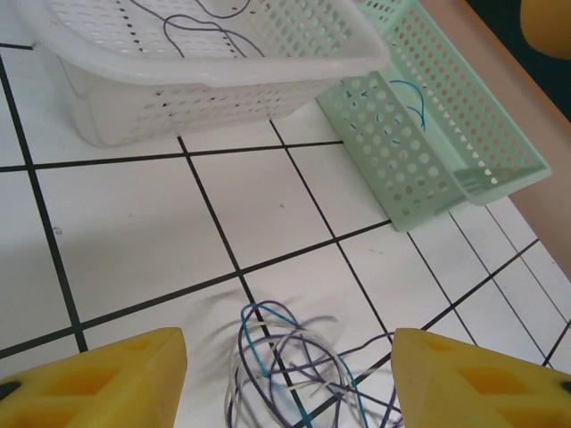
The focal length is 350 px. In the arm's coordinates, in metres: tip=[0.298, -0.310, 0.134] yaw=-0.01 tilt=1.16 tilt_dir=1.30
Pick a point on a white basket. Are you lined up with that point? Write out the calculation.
White basket: at (86, 62)
Going straight down, the gripper lands at: (163, 404)
Gap right in the image ≈ -0.079 m
Gap up in the image ≈ 0.097 m
Image right, in the arm's axes = (cos(yaw), sin(yaw)) = (cos(-0.01), sin(-0.01)) = (1.000, -0.010)
Image up, in the arm's axes = (-sin(yaw), cos(yaw)) = (0.010, 1.000)
Move = gap right × image right + gap up × image up = -0.079 × (1.000, -0.010) + 0.097 × (0.010, 1.000) = (-0.078, 0.098) m
Goal = tip + move = (0.298, -0.310) + (-0.078, 0.098) = (0.220, -0.212) m
Length of the move = √((-0.078)² + 0.098²) = 0.125 m
Lined up (within 0.02 m)? 0.125 ≥ 0.02, so no
